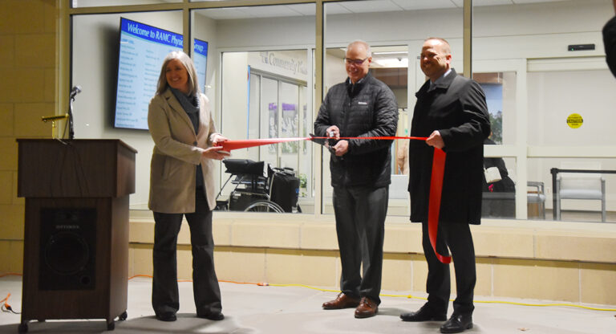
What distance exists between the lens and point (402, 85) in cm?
518

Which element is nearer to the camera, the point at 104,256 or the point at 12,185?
the point at 104,256

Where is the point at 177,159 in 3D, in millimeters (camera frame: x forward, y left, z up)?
(3344, 726, 42)

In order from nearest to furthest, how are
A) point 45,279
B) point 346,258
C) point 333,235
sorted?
1. point 45,279
2. point 346,258
3. point 333,235

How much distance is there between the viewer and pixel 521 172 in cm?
480

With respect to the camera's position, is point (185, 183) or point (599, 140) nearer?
point (185, 183)

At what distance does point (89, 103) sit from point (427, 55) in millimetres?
3294

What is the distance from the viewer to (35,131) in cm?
505

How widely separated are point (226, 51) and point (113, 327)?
119 inches

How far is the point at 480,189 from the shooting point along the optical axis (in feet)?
10.4

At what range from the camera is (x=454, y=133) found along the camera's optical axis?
3045 mm

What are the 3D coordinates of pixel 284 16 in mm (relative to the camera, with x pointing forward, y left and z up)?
(5184, 204, 1298)

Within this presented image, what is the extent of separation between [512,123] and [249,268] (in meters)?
2.47

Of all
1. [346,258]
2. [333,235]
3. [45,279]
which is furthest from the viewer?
[333,235]

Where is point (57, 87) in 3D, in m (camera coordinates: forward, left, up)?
(5.12, 2.14, 0.67)

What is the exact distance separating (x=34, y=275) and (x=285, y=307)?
4.98 ft

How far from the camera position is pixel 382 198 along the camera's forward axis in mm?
3596

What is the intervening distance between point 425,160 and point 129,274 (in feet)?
9.32

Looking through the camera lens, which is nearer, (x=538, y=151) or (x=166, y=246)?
(x=166, y=246)

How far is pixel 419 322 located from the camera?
340 cm

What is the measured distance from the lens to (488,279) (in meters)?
4.29

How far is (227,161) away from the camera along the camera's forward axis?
5.30 metres

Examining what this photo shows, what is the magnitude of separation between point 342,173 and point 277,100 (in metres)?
2.20
